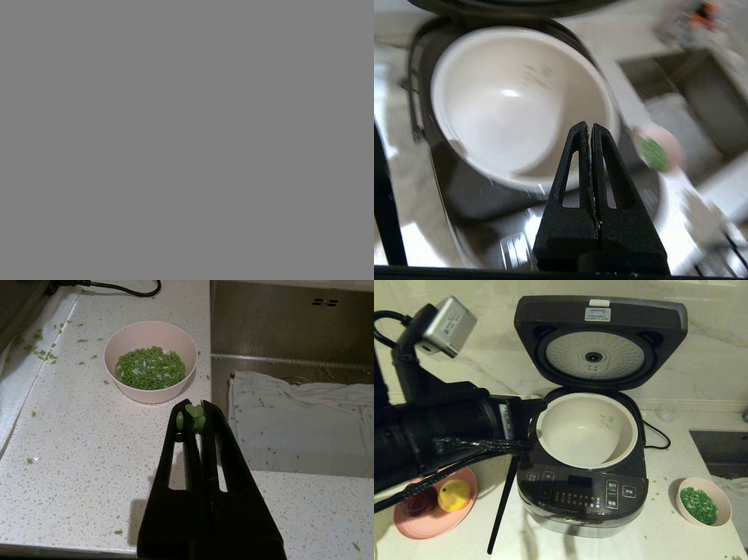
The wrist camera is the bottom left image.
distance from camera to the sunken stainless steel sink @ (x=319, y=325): 58 centimetres
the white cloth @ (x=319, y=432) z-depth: 57 centimetres
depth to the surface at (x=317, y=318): 57 centimetres
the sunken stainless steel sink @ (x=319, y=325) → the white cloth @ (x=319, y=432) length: 23 centimetres
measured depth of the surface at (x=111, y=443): 31 centimetres
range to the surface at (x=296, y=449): 54 centimetres
